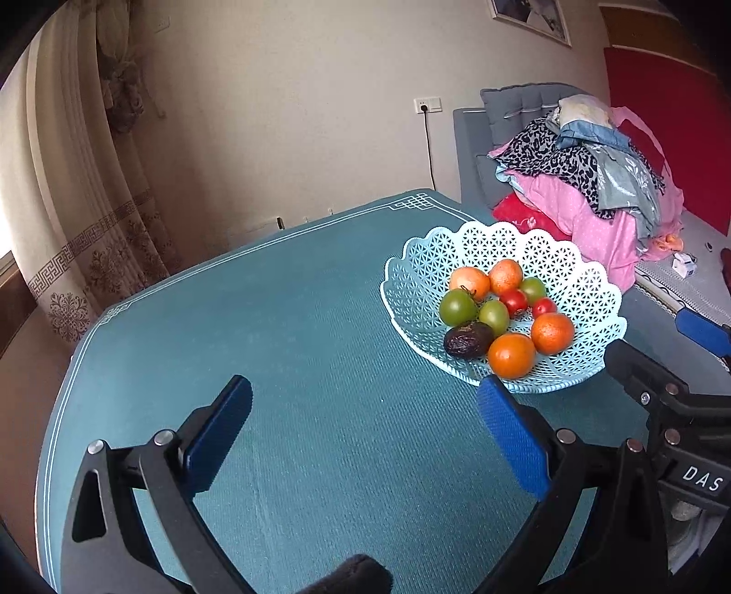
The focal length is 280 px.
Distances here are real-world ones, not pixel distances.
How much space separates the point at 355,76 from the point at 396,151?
489mm

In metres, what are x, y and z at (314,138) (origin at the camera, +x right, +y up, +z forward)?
(-0.241, 0.813, 1.241)

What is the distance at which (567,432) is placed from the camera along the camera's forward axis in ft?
0.208

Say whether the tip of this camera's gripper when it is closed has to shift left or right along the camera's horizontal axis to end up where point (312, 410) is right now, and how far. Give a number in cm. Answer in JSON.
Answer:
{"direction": "left", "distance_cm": 4.1}

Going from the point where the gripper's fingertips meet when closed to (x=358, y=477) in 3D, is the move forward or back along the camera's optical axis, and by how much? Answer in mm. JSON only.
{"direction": "forward", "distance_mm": 38}

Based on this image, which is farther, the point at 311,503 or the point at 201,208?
the point at 201,208

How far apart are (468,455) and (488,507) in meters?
0.043

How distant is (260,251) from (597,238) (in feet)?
3.929

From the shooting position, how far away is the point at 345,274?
1.189 ft

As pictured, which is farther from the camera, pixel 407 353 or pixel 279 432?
pixel 407 353

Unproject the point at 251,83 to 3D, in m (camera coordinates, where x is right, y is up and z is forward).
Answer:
(-0.535, 1.038, 0.976)

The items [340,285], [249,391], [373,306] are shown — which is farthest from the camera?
[340,285]

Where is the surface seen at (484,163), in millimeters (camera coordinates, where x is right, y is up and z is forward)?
(699, 781, 1365)

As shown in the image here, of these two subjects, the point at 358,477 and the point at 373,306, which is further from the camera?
the point at 373,306

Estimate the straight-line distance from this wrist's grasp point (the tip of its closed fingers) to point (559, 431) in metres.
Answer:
0.090

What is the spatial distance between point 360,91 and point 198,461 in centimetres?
157.8

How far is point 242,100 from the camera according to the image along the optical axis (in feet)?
3.308

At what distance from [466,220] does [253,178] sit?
1.201m

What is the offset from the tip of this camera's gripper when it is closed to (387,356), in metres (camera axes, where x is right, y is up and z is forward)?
(0.023, -0.016, 0.120)

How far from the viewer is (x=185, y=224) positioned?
4.004 ft

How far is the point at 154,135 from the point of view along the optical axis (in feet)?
2.988

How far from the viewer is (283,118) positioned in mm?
1133

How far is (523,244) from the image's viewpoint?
0.276m

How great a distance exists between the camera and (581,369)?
151 mm

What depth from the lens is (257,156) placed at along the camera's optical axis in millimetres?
1196

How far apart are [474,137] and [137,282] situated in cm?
181.0

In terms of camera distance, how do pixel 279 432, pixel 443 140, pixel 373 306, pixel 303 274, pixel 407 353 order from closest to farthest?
pixel 279 432 → pixel 407 353 → pixel 373 306 → pixel 303 274 → pixel 443 140
